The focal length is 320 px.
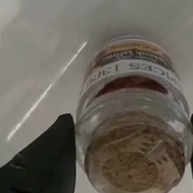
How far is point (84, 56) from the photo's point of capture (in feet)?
0.471

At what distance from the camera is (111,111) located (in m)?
0.089

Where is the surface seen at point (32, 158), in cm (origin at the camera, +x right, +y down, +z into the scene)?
(-1.5, 1.4, 7.5)

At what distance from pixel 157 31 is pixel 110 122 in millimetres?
64

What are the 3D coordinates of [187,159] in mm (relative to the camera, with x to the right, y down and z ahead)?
(26, 18, 90)

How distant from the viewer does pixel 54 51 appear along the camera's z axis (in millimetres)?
144

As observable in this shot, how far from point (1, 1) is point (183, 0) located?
0.251ft

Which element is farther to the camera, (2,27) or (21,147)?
(21,147)

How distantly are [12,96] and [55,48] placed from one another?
0.114 feet

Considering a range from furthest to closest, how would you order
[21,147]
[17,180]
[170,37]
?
[21,147] > [170,37] > [17,180]

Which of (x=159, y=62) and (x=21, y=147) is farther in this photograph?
(x=21, y=147)

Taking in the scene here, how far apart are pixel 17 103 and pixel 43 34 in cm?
4.0

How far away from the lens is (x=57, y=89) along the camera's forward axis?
15.3cm

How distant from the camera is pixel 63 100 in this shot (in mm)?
157

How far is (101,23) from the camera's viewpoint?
13.5 cm

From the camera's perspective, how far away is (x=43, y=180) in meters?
0.066

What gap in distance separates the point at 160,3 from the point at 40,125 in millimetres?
85

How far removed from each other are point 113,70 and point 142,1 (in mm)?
43

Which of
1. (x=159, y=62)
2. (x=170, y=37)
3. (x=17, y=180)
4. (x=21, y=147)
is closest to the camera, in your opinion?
(x=17, y=180)

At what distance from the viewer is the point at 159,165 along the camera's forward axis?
0.086 metres

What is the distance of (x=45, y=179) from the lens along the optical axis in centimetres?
6.7

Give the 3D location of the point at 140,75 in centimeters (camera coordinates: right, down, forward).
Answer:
(1.4, -0.7, 9.7)
